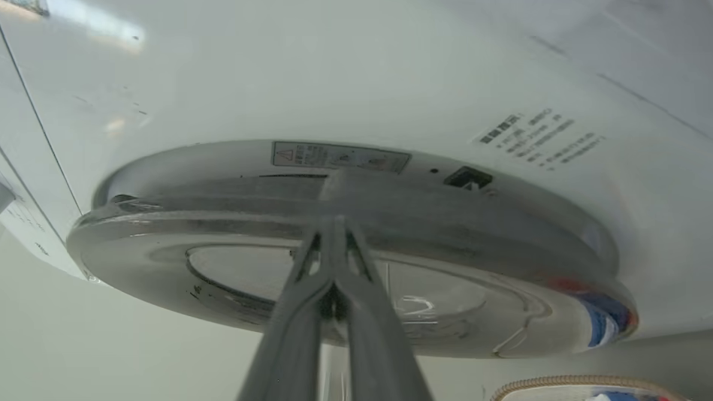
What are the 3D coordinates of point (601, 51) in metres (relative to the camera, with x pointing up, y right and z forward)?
(0.057, 0.094, 0.148)

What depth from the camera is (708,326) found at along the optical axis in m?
0.459

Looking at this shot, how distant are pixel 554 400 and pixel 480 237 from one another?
1.807 ft

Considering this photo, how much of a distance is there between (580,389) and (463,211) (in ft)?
1.549

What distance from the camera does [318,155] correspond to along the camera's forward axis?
0.198 m

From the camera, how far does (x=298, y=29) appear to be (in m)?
0.135

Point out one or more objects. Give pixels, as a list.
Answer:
- door (467,293)

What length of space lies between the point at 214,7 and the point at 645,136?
0.635 ft

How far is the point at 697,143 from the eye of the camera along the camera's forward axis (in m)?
0.184

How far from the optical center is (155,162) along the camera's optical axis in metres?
0.210

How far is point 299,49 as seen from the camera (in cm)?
14.3

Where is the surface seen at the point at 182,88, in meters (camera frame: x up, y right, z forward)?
(0.051, -0.079, 0.162)

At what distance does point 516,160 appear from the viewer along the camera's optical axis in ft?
0.645

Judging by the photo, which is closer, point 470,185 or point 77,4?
point 77,4

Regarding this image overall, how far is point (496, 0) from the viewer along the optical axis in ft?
0.430

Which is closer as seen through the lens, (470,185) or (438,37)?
(438,37)

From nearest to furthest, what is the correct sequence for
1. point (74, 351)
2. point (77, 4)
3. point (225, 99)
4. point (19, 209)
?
1. point (77, 4)
2. point (225, 99)
3. point (19, 209)
4. point (74, 351)

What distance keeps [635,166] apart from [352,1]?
0.168 meters
